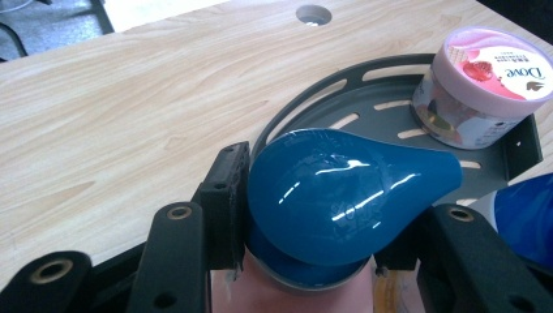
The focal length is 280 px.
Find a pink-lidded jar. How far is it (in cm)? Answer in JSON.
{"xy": [484, 88], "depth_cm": 22.1}
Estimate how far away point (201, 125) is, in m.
0.276
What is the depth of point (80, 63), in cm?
31.4
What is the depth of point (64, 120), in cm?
27.0
